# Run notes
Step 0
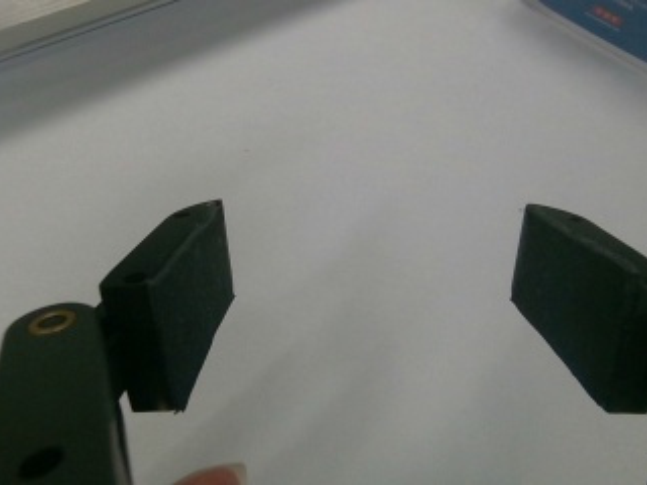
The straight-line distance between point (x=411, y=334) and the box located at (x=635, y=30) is 9.7 inches.
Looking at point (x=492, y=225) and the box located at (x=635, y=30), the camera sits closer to point (x=492, y=225).
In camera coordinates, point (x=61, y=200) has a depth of 7.0 inches.
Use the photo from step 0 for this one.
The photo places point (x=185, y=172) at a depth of 7.5 inches.
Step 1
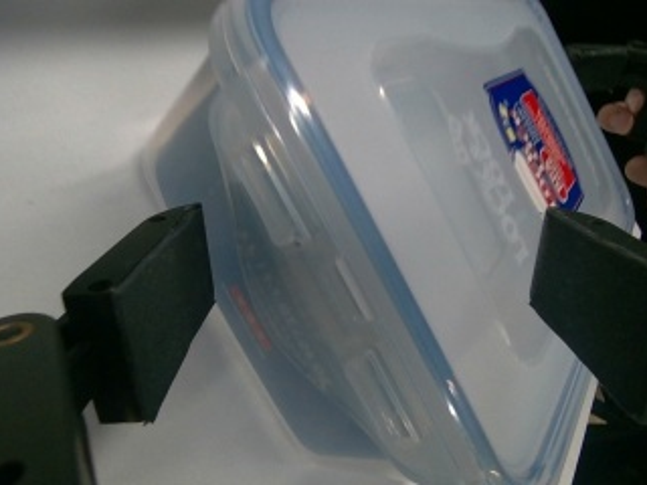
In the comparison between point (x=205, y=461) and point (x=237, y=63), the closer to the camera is point (x=237, y=63).
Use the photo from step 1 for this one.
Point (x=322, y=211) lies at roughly 3.0 inches from the camera.
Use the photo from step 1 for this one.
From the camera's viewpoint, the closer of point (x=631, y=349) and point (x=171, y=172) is point (x=631, y=349).
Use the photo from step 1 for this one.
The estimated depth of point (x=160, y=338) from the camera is 3.0 inches.
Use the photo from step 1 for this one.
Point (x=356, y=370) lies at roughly 3.3 inches from the camera.
